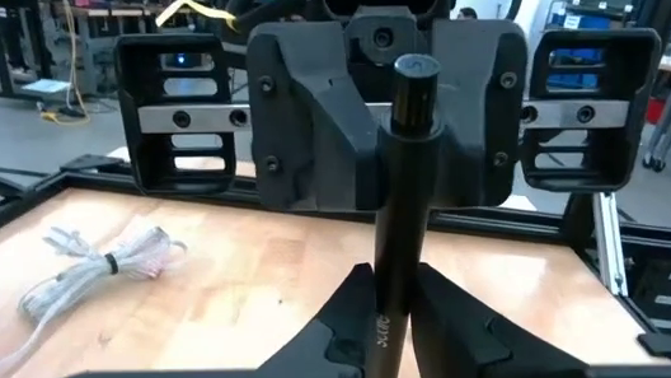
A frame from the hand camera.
Query: How far is the dark pen located at (399, 227) located from the spot at pixel (229, 337) (inches)? Round it. Format: JSON
Result: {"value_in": 12}
Query: From the spot at pixel (650, 172), how far is the spot at pixel (559, 228) (inches)? Round it. Format: JSON
Result: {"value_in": 168}
Query: Tell me the distance between the spot at pixel (145, 5) and the spot at pixel (34, 237). Use inches. Round it. Format: JSON
Result: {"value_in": 203}
Query: Figure out whether the spot at pixel (34, 237) or the dark pen located at (399, 227) is nearer the camera. Format: JSON
Result: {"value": "dark pen located at (399, 227)"}
Query: What's farther from the viewpoint: the spot at pixel (559, 228) or the spot at pixel (145, 5)? Format: JSON
Result: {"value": "spot at pixel (145, 5)"}
Query: Let me know the depth of the spot at pixel (141, 28). Use inches. Round it. Format: JSON
Result: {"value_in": 192}
Query: What is the direct line distance between the spot at pixel (141, 28) and the spot at pixel (456, 78) (inches)? Round it. Format: JSON
Result: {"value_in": 220}
